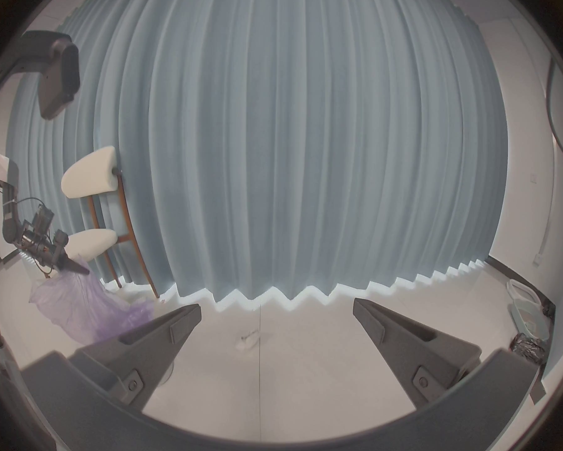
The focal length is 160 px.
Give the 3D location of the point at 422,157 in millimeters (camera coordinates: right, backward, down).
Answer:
(673, -588, -327)

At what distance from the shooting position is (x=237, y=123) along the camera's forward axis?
20.02 inches

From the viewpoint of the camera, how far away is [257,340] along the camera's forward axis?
1.902ft

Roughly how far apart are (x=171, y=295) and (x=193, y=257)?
0.30 m

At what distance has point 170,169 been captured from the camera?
1.870 ft

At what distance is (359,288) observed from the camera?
33.06 inches

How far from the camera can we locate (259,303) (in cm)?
77.9

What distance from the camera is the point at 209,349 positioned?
0.52 meters

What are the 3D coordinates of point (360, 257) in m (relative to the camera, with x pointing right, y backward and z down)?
(0.403, -0.768, 0.164)

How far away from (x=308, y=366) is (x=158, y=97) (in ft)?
3.86

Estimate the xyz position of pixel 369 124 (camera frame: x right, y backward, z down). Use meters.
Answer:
(0.357, -0.544, -0.411)

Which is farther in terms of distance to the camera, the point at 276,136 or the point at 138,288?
the point at 138,288

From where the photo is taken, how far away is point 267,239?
0.72m

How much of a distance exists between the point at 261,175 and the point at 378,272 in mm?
792

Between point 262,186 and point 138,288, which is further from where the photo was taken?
point 138,288

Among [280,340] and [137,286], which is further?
[137,286]

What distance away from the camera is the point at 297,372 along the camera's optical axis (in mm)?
449

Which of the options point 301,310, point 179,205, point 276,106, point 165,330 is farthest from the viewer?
point 301,310

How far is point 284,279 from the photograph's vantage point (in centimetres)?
76.6

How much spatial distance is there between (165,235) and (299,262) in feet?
2.02

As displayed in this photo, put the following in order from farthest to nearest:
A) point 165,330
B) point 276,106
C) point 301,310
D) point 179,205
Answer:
point 301,310, point 179,205, point 276,106, point 165,330

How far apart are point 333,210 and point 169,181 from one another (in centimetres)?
70.8

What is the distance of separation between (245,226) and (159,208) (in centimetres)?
37.9
